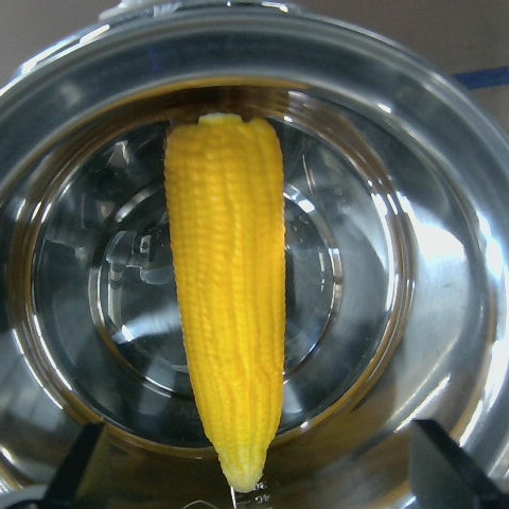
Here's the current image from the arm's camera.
### What's the spacing between the jaw tips and the corn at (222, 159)?
98 millimeters

